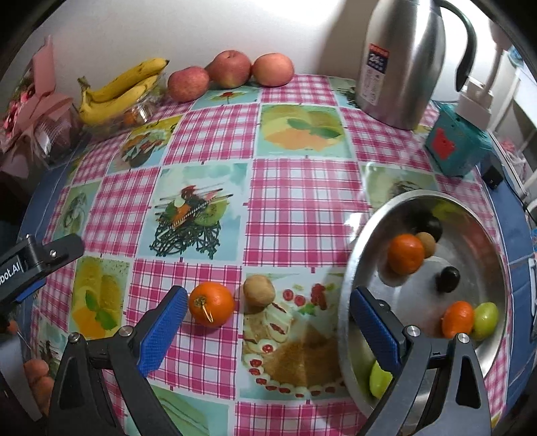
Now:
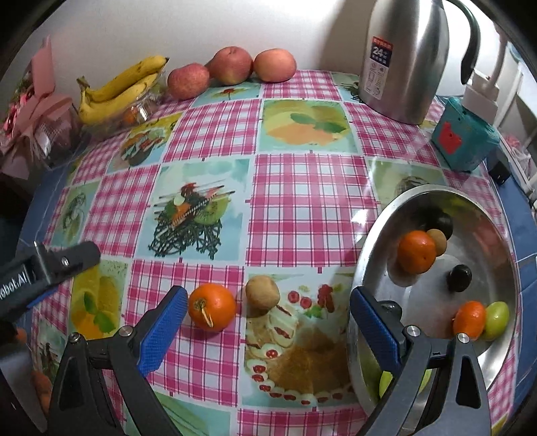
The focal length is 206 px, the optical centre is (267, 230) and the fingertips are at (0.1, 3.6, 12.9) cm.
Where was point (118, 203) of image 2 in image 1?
[119, 203]
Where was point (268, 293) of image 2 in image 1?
[264, 291]
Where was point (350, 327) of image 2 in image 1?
[341, 324]
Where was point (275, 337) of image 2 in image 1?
[271, 333]
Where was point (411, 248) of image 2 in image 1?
[400, 250]
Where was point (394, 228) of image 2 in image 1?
[385, 231]
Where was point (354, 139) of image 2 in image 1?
[349, 145]
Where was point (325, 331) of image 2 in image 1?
[318, 328]
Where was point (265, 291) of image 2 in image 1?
[262, 289]
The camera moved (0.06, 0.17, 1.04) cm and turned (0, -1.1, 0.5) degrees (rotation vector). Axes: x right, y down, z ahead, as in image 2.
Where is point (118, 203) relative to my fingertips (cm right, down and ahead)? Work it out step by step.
Same point in image 1: (119, 203)
Lens distortion: too large to triangulate
Depth ≈ 21.6 cm
Right of the camera ≈ -19.4 cm
Down from the camera ≈ -3.6 cm
From the fingertips = (right, down, depth) - fingertips = (-19.4, -3.6, 21.6) - (0.1, 3.6, 12.9) = (-19.5, -7.2, 8.7) cm
Between the fingers? no
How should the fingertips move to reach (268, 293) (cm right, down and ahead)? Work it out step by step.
Same point in image 1: (264, 291)
Lens distortion: small
Without the rotation = (264, 291) rotated by (0, 1.1, -0.5) degrees = (268, 291)
Shift in y = 291 - 293 = -2 px, too small to triangulate
Depth ≈ 14.0 cm
Right of the camera = (x - centre x) * depth / focal length = (268 - 267) * 14.0 / 206 = 0.1 cm
Down from the camera = (y - centre y) * depth / focal length = (293 - 230) * 14.0 / 206 = 4.3 cm
From the fingertips = (right, down, depth) - fingertips = (0.1, 4.3, 14.0) - (0.1, 3.6, 12.9) = (0.0, 0.7, 1.1) cm
Between the fingers? maybe
